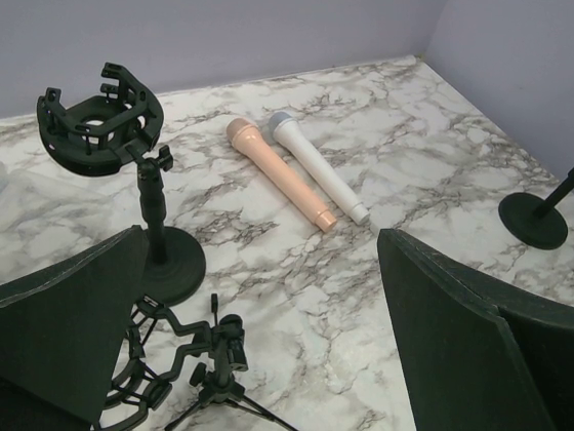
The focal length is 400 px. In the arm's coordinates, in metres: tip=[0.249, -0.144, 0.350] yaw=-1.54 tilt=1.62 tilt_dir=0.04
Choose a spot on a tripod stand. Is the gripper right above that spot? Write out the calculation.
Tripod stand: at (220, 389)
Going straight down, the gripper lands at: (233, 370)
Gap right in the picture ~ -0.003 m
Gap up in the picture ~ 0.026 m (as if seen from straight overhead; perspective puts the point's pixel below the landing spot)
Picture right, in the arm's axes = (cos(yaw), sin(yaw)) = (cos(-1.54), sin(-1.54)) = (0.031, -1.000)
Picture up, in the arm's axes = (-sin(yaw), cos(yaw)) = (1.000, 0.031)
Move = gap right * picture right + gap up * picture up = -0.003 * (0.031, -1.000) + 0.026 * (1.000, 0.031) = (0.026, 0.004) m
Target = tip + move = (0.249, -0.144) + (0.026, 0.004) = (0.275, -0.140) m
Distance to move = sqrt(0.026**2 + 0.004**2) = 0.026 m
Lined up (within 0.02 m)? 0.026 >= 0.02, so no
